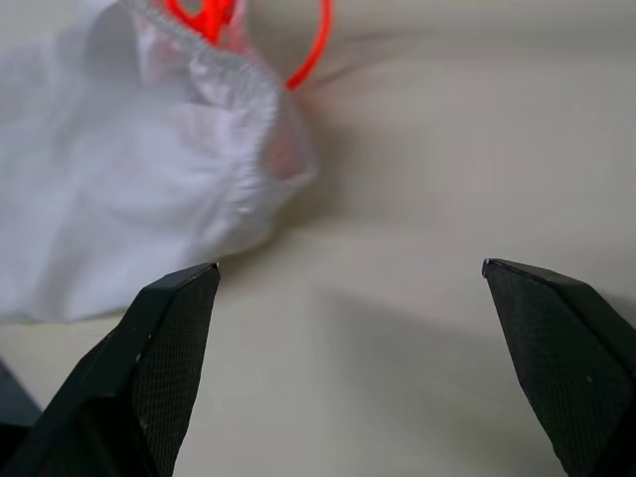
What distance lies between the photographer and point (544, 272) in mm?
83

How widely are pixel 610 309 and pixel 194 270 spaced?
8.5 centimetres

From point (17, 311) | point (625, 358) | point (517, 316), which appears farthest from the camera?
point (17, 311)

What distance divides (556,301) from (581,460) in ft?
0.087

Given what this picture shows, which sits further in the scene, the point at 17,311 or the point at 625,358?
the point at 17,311

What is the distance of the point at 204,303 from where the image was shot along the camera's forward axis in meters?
0.090

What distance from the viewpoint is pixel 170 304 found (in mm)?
71

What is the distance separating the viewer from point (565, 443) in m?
0.069

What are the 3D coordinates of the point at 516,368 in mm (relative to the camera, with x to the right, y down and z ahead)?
(45, 29, 86)

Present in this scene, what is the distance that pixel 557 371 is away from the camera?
7.1 cm

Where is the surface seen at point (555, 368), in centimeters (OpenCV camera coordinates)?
(4.5, 2.4, 7.2)

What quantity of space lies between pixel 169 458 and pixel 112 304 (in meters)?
0.119

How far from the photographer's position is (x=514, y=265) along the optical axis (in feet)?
0.298

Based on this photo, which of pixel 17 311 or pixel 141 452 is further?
pixel 17 311

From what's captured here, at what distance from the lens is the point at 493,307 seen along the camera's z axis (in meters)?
0.093

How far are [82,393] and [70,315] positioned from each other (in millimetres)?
155

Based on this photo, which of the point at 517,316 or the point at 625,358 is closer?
the point at 625,358

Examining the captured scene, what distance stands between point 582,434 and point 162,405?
2.79 inches

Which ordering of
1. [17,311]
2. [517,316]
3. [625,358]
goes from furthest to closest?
[17,311], [517,316], [625,358]

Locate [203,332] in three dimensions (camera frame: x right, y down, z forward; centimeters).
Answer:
(-2.5, 2.1, 8.8)

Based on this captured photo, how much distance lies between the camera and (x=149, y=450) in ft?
0.199

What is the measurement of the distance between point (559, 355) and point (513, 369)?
0.012m

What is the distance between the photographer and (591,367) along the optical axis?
6.3 cm
